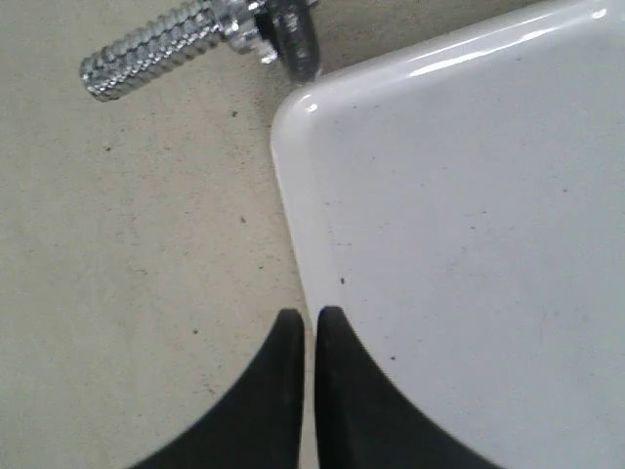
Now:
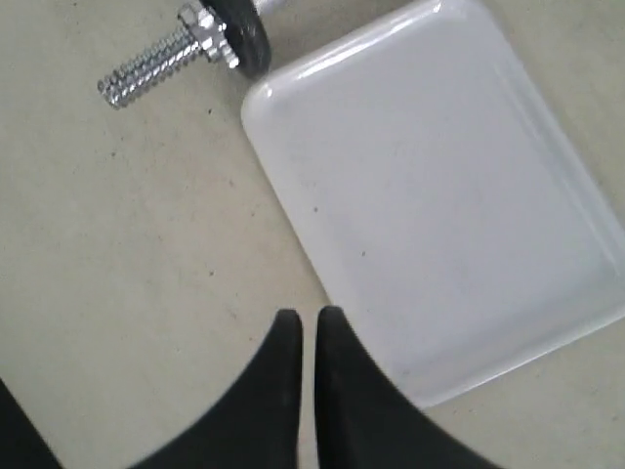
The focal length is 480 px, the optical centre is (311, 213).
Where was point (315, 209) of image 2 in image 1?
[342, 280]
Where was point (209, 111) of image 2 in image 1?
[234, 114]
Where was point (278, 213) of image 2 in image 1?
[296, 273]
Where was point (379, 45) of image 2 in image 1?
[490, 58]
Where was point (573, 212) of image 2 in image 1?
out of view
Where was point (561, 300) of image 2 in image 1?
out of view
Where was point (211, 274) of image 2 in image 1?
[195, 332]
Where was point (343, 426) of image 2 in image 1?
on the gripper
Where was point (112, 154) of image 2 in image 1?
[108, 149]
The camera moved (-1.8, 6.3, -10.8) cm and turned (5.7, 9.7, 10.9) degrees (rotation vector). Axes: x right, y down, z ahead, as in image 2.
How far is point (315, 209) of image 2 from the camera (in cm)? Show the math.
Same point in image 1: (342, 280)
Lens distortion: small
Without the rotation = (342, 280) rotated by (-5.7, -9.7, -10.9) degrees = (278, 330)
Shift in y = 330 - 209 = 121 px
Pixels from centre = 330 - 213 = 117 px
Depth = (focal length * move down - pixels from centre * move ahead) / shift = (480 * 6.3 - 117 * (-10.8)) / 121 = (3024 - (-1263.6)) / 121 = 4287.6 / 121 = 35.4 cm
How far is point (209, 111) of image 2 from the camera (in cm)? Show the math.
Same point in image 1: (234, 114)
Lens distortion: small
Without the rotation = (234, 114) rotated by (-5.7, -9.7, -10.9) degrees = (136, 184)
Shift in x = 136 - 209 = -73 px
Pixels from centre = 136 - 311 = -175 px
Depth = (focal length * move right - pixels from centre * move ahead) / shift = (480 * (-1.8) - (-175) * (-10.8)) / (-73) = (-864 - 1890) / (-73) = -2754 / (-73) = 37.7 cm
